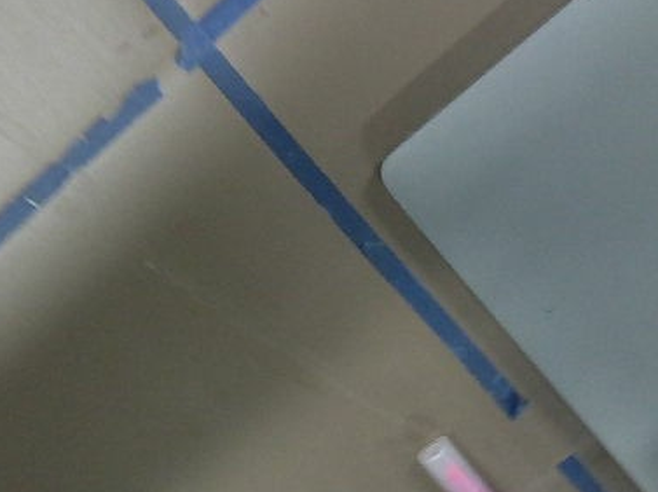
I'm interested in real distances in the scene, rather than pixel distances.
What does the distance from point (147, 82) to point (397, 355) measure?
153 mm

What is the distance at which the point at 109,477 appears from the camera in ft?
1.15

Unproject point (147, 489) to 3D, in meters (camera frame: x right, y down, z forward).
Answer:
(-0.080, 0.108, 0.353)

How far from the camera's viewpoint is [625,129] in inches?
12.99

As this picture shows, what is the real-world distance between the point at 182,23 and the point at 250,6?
0.03 metres

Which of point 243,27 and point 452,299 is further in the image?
point 452,299

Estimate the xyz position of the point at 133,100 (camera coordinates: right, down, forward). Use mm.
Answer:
(-77, -57, 319)

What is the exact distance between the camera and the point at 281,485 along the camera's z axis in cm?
35.8

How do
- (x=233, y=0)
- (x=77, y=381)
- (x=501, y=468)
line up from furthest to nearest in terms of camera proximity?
(x=501, y=468) > (x=77, y=381) > (x=233, y=0)

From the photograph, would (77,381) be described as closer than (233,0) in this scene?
No

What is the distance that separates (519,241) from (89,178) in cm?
17.6

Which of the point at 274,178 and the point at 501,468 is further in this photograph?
the point at 501,468

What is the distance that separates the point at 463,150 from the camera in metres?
0.33

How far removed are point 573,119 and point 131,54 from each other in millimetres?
176

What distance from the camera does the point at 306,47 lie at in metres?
0.32

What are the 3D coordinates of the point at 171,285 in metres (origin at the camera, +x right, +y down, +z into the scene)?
(-0.065, 0.016, 0.335)

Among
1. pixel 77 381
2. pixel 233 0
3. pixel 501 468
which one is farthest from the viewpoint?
pixel 501 468

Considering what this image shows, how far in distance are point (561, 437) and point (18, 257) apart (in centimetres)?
24.7

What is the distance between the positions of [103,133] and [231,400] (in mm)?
124

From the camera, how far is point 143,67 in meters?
0.32

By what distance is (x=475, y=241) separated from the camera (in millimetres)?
334

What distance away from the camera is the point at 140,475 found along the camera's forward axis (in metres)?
0.35

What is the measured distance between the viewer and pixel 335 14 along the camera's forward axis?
0.32 meters
